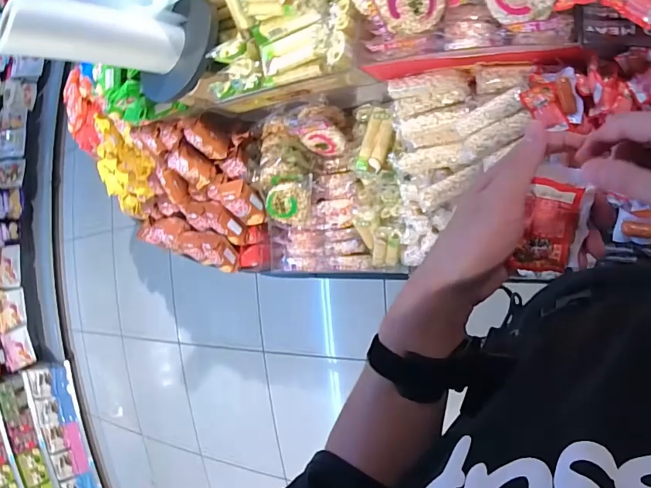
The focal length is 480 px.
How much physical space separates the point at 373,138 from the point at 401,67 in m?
0.158

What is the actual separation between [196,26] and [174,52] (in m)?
0.050

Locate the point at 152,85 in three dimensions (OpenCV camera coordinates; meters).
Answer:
(-0.304, -0.258, 0.720)

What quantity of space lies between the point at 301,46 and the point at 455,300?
43.6 cm

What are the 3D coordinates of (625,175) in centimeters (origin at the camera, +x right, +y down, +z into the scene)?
(17.2, -4.7, 24.0)

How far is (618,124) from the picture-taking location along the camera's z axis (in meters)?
0.261

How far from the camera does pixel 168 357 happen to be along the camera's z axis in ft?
7.873

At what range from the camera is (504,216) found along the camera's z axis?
27.6cm

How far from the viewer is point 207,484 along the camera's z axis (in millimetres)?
2240

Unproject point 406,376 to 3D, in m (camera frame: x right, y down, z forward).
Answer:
(0.055, 0.093, 0.324)

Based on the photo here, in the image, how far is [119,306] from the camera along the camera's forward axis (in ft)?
8.271

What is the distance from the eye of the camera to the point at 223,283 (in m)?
2.083

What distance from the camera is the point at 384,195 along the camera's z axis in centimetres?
78.9

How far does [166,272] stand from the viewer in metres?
2.258

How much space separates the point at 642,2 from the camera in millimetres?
364
